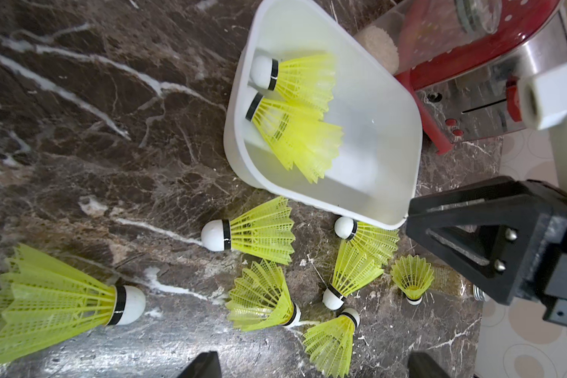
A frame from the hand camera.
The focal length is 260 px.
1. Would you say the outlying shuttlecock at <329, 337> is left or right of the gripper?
right
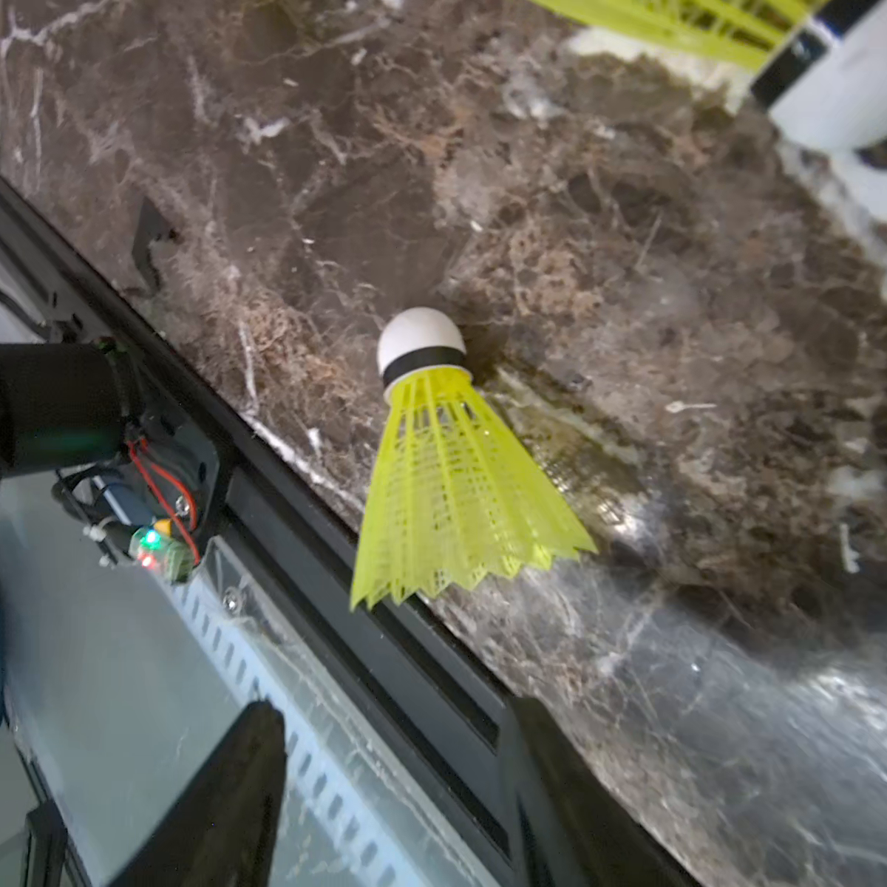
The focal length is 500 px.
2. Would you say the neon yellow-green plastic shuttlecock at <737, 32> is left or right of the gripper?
right
